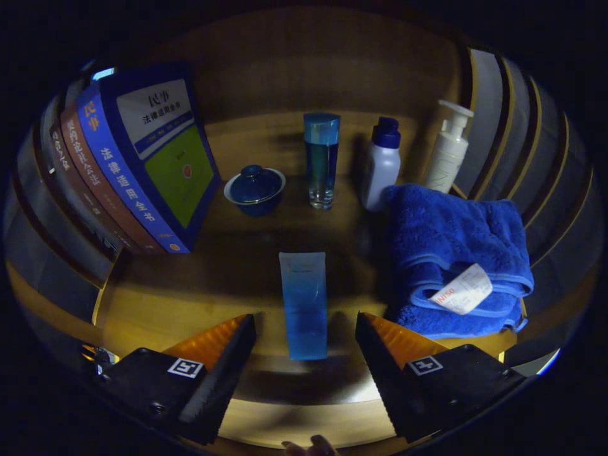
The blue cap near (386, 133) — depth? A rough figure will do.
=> Measured from the camera, the blue cap near (386, 133) is 177 mm away.
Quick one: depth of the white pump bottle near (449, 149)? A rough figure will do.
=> The depth of the white pump bottle near (449, 149) is 184 mm.
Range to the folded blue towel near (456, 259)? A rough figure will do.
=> The depth of the folded blue towel near (456, 259) is 124 mm.
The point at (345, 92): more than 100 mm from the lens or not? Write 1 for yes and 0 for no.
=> 1
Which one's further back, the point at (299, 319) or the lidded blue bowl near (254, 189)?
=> Seen from the camera, of the point at (299, 319) and the lidded blue bowl near (254, 189) the further one is the lidded blue bowl near (254, 189).
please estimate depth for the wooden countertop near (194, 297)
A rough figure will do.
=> The wooden countertop near (194, 297) has a depth from the camera of 188 mm.
